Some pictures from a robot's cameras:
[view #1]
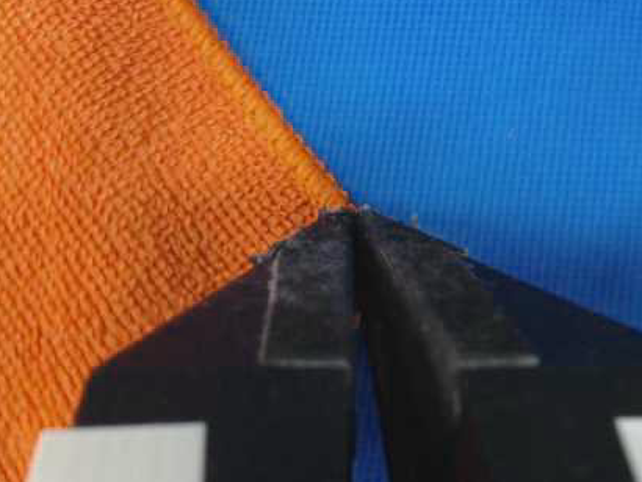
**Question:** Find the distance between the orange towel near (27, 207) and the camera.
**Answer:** 160 mm.

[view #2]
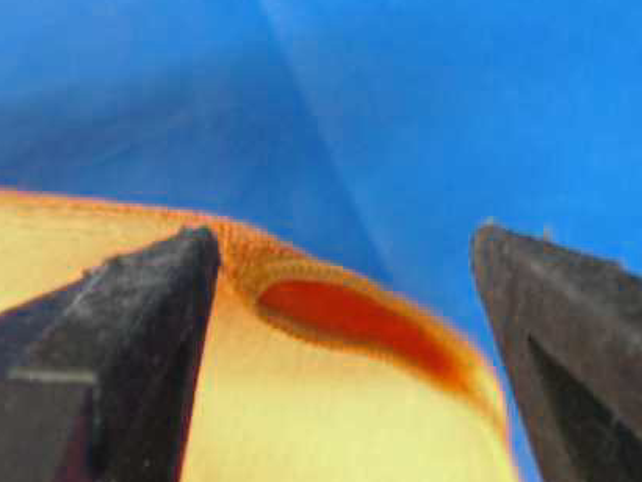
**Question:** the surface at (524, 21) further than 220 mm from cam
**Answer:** Yep.

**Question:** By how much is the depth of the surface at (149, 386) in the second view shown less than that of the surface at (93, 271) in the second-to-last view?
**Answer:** 53 mm.

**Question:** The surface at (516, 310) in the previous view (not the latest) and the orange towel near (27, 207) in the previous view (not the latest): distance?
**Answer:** 87 mm.

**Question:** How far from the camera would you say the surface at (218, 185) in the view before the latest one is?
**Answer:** 162 mm.

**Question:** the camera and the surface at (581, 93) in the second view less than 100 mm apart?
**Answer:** Nope.

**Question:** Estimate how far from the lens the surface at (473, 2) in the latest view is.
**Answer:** 325 mm.

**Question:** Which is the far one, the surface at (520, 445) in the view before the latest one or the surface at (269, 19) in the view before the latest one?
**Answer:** The surface at (269, 19) in the view before the latest one.

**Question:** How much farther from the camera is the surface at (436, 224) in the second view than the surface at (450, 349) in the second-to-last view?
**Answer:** 208 mm.

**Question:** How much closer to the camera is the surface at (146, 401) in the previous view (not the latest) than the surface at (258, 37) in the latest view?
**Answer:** 237 mm.

